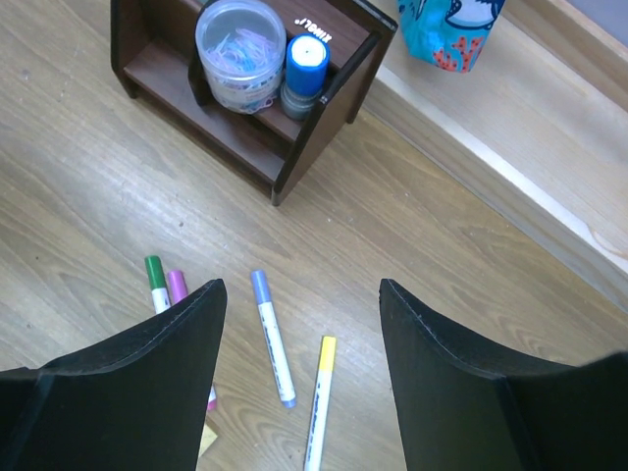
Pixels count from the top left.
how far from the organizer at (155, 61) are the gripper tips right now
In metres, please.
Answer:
About 0.294 m
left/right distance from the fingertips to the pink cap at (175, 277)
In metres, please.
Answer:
Left 0.118 m
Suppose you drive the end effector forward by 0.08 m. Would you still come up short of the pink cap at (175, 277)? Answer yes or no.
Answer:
Yes
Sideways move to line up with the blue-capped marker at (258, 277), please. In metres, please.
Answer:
Left 0.046 m
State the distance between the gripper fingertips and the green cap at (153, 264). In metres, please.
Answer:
About 0.236 m
